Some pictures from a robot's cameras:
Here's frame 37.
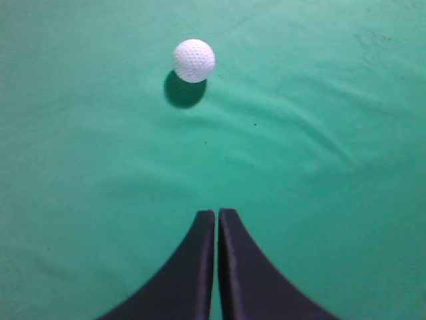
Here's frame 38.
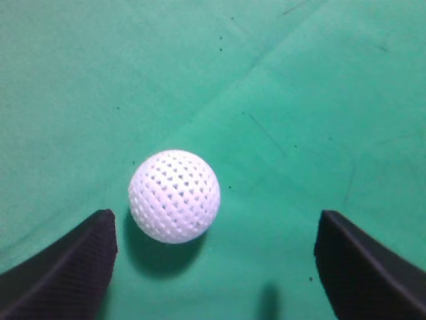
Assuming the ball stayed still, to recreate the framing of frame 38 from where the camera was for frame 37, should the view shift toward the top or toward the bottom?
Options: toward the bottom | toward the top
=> toward the top
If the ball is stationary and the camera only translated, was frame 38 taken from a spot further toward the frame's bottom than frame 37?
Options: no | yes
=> no
